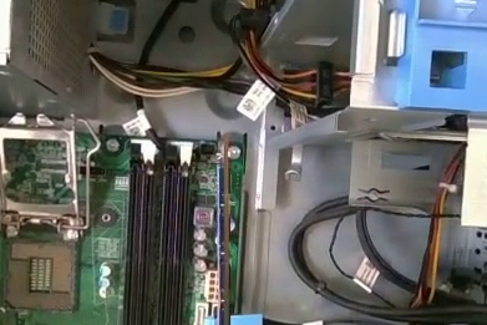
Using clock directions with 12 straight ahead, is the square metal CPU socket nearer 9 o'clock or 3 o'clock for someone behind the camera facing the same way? 9 o'clock
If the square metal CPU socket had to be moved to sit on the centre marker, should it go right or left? right
